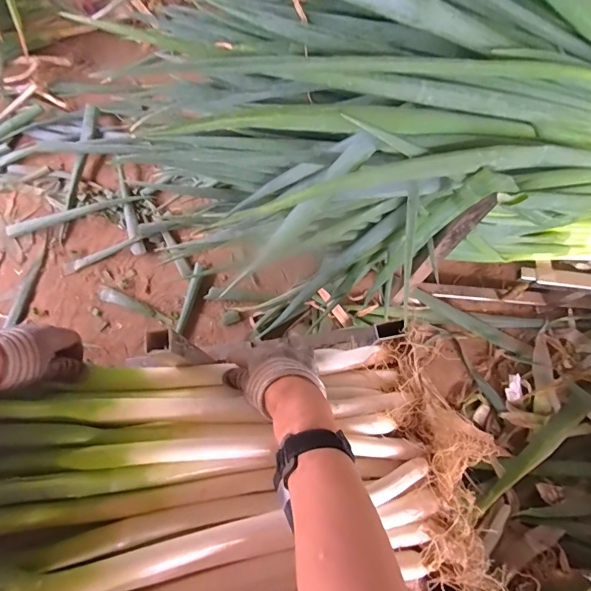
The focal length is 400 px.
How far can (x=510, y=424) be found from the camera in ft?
2.307

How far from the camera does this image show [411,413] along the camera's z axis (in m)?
0.429

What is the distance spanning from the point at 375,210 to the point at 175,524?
39.4 cm

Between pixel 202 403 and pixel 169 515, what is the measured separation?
10.8 cm

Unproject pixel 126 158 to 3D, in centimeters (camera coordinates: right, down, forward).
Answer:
(-39.5, -31.9, 92.5)

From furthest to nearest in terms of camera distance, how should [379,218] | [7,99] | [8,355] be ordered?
1. [7,99]
2. [379,218]
3. [8,355]

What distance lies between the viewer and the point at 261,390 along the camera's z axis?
40.3 cm

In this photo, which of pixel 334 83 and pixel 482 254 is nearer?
pixel 334 83

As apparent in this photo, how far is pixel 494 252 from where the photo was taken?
569mm

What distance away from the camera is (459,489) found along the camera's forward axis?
0.404 m

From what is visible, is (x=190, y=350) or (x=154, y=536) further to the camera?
(x=190, y=350)

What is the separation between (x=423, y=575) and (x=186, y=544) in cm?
22.8

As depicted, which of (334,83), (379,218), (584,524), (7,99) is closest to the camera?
(334,83)

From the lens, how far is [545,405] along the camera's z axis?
27.26 inches

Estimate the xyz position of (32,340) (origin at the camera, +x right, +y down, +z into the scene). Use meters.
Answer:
(-0.265, 0.046, 0.401)

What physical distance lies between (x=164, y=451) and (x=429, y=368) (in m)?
0.551

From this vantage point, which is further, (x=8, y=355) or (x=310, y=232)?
(x=310, y=232)

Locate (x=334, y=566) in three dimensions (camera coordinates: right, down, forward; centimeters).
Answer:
(2.4, 16.6, 24.3)

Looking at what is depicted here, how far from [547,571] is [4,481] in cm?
70.0

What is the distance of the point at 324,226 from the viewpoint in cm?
50.6

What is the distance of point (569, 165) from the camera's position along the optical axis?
392 mm

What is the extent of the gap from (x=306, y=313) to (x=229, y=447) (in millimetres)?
427

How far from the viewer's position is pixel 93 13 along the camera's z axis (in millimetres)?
975
